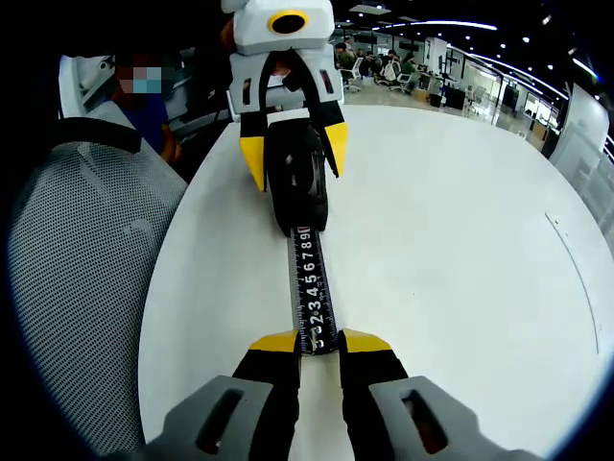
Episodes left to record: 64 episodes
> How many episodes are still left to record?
64 episodes
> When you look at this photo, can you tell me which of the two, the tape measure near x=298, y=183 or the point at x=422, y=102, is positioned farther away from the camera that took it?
the point at x=422, y=102
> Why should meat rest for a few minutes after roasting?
Resting helps the meat keep more of its juices when it is cut.
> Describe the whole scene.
A black tape measure is stretched between two grippers above a white tabletop, with its numbered strip showing. A grey mesh chair is on the left beside the table. Behind it is a large office with people, chairs and long ceiling lights.
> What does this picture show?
Two grippers with yellow-tipped fingers hold a black tape measure, partly pulled out, over a white table in an office.
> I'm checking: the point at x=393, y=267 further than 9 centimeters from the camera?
yes
